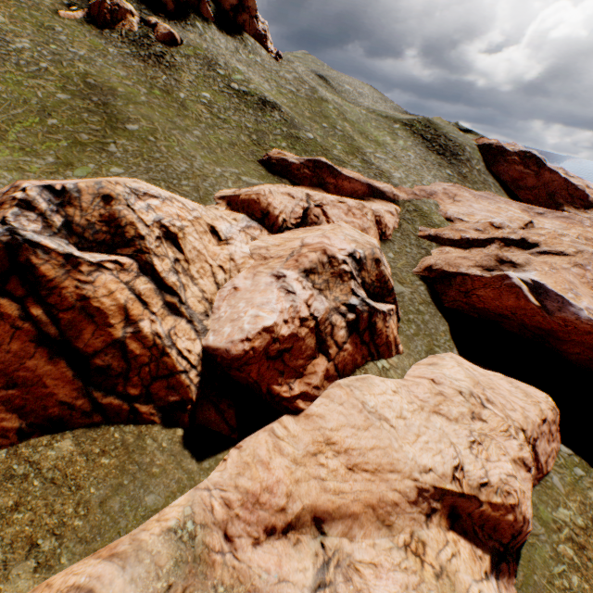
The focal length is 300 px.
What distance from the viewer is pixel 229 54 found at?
1882 inches

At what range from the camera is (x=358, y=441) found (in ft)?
50.2

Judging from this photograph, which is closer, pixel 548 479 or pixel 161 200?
pixel 161 200

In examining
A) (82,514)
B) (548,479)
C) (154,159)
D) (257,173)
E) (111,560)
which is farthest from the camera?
(257,173)

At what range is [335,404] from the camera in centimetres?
1658

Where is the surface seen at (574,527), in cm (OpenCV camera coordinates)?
(1721, 1434, 1839)

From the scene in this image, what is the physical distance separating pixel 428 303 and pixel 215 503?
23.9 metres

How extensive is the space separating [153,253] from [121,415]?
26.5 ft

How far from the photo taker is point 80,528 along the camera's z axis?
37.8 feet

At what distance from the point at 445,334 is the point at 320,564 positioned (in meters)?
20.2

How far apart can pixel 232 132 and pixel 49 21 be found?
25177mm

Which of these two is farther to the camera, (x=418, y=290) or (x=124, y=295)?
(x=418, y=290)

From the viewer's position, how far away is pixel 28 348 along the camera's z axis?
12.5 m

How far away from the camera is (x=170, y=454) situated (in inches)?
553

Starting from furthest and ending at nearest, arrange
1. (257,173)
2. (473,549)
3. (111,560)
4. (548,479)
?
(257,173) > (548,479) > (473,549) > (111,560)

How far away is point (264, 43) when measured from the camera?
56.2m

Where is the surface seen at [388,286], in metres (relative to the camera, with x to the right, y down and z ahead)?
(6.95, -0.73, 22.34)

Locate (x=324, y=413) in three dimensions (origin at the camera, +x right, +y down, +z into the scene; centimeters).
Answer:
(154, 637, 1612)

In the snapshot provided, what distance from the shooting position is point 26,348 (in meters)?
12.5

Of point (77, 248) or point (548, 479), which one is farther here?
point (548, 479)

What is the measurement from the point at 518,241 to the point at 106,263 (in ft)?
132

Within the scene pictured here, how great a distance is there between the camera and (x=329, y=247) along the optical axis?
20.3m

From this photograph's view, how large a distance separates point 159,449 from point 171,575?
4.91 meters
